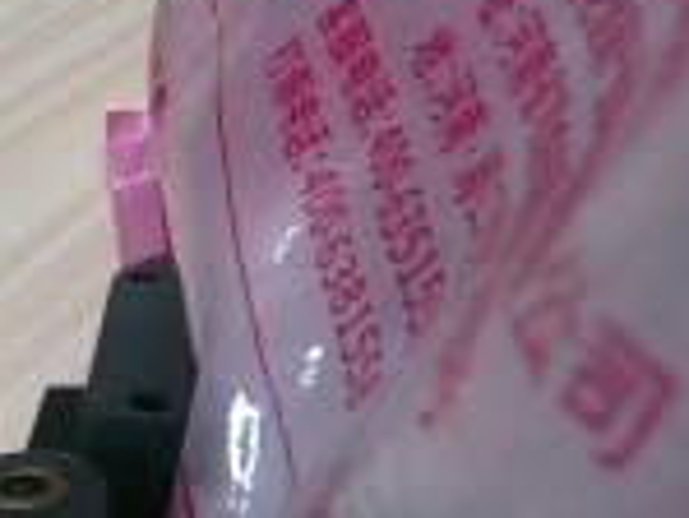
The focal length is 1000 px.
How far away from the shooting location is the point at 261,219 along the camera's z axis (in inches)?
3.52

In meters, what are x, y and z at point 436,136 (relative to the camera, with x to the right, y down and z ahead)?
(0.007, -0.009, 0.078)

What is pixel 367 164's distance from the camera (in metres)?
0.08

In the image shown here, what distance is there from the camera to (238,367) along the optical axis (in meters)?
0.09

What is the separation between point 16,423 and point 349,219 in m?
0.09

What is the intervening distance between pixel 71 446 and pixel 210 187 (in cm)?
2.8

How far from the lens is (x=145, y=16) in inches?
7.97

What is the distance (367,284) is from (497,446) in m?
0.03

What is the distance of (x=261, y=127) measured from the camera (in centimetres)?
9.3

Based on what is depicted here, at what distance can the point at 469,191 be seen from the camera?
74 millimetres

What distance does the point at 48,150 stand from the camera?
0.603 ft

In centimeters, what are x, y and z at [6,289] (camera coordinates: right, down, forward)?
(-5.8, 0.5, 16.6)

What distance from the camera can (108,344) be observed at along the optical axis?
0.10m

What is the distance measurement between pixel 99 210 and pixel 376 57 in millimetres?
100

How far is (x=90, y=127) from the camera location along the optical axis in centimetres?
18.6

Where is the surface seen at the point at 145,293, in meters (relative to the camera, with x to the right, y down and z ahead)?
(-0.021, 0.004, 0.104)
